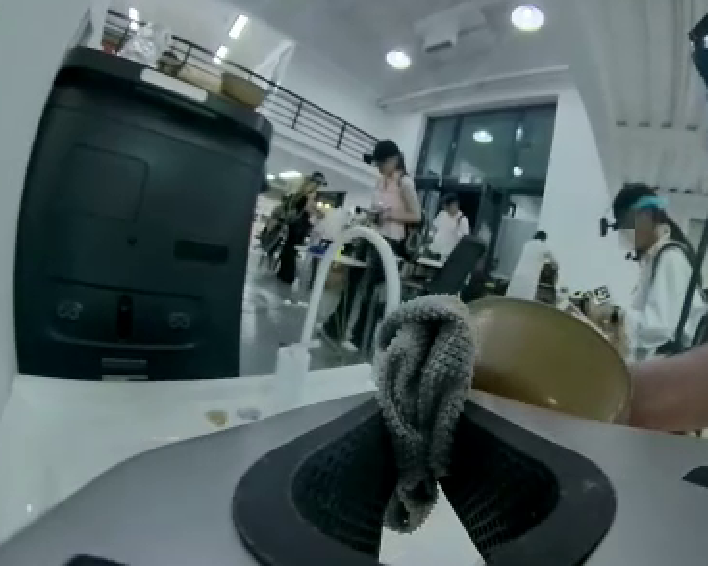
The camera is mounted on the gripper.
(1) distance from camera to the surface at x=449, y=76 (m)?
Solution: 4.671m, roughly.
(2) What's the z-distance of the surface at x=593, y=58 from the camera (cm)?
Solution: It's 123.5cm away.
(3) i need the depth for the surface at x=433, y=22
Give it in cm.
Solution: About 355.4cm.
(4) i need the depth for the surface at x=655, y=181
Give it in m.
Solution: About 2.329m from the camera.
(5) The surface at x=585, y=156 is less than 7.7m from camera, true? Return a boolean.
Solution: true
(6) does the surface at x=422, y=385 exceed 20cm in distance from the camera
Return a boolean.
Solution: false
